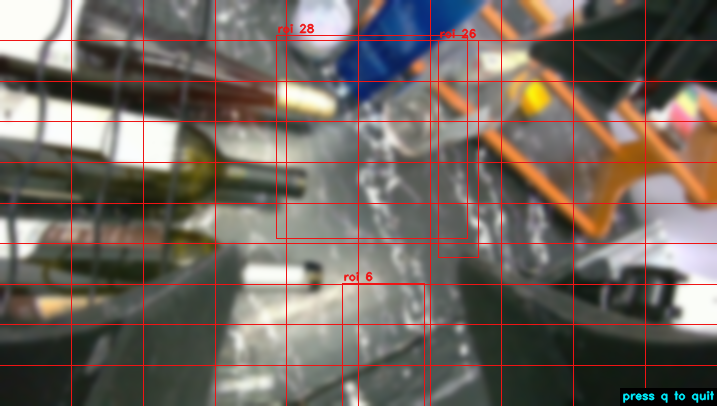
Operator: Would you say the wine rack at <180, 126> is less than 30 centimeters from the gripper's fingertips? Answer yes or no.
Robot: Yes
